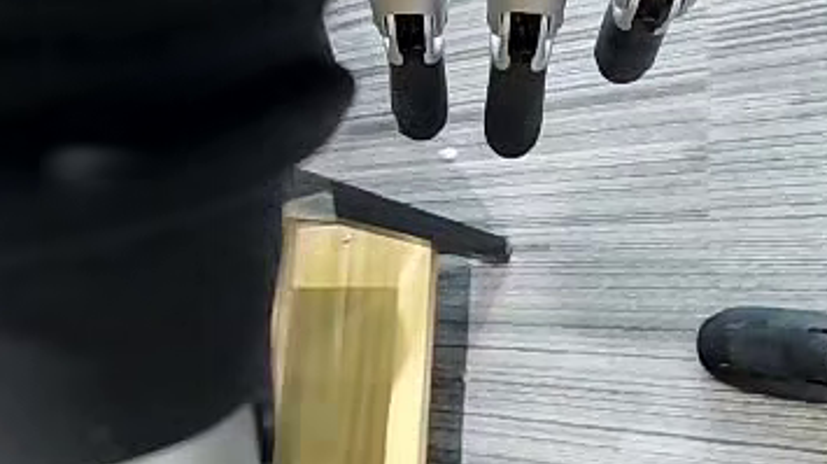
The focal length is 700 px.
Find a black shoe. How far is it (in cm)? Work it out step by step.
Location: (790, 353)
Edge pixels: (767, 393), (781, 308)
Apparent size = √((781 - 767)² + (393 - 308)²) = 86 px
Actual size ≈ 6.3 cm
Distance = focal length × actual size / apparent size = 700 × 6.3 / 86 = 51.3 cm
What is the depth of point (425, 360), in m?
0.572
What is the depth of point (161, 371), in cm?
5.6
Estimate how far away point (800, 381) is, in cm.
49.2
